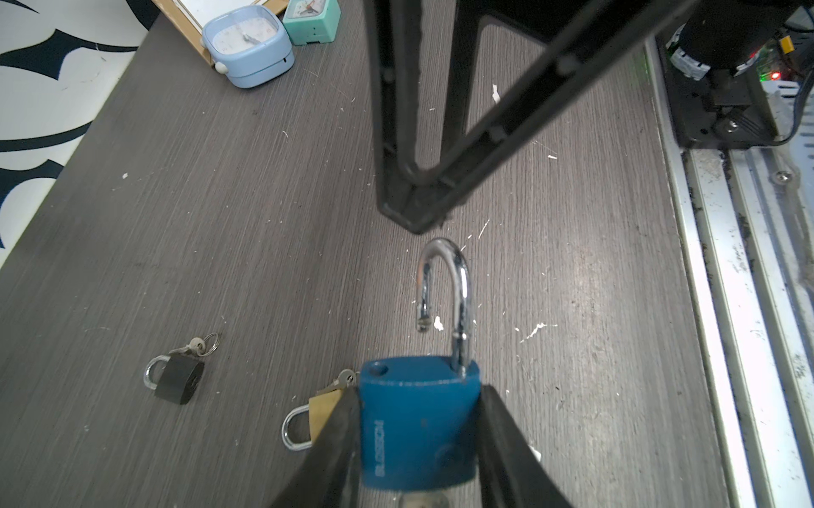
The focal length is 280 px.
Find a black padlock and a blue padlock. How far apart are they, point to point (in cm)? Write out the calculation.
Black padlock: at (176, 385), depth ≈ 24.1 cm
Blue padlock: at (419, 394), depth ≈ 8.3 cm
Offset across the image ≈ 21.8 cm
Depth offset = 24.1 − 8.3 = 15.8 cm
Straight-line distance = √(offset across the image² + depth offset²) = √(21.8² + 15.8²) = 26.9 cm
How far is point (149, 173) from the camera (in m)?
0.352
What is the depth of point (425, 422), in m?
0.083
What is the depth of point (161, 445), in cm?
23.7
